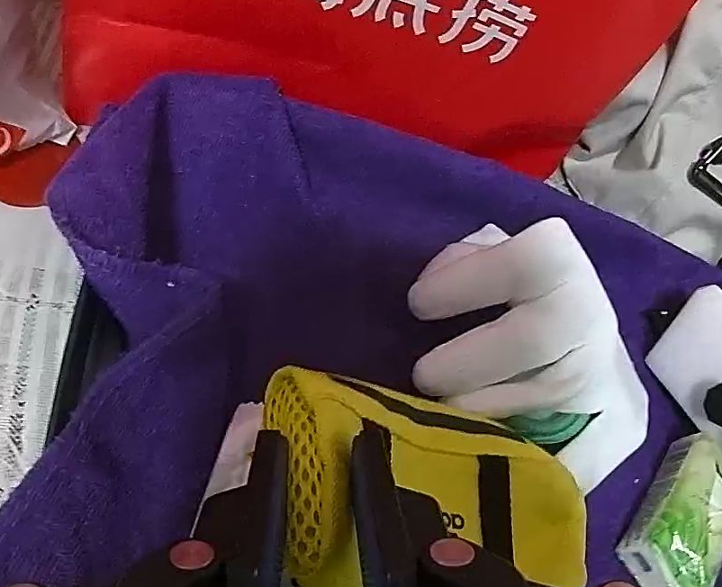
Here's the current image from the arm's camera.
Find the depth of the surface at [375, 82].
19.8 centimetres
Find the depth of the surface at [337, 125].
20.0 centimetres
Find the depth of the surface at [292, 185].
19.3 centimetres
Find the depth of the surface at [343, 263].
20.5 centimetres
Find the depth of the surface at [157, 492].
12.9 centimetres
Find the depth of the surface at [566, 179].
31.8 centimetres
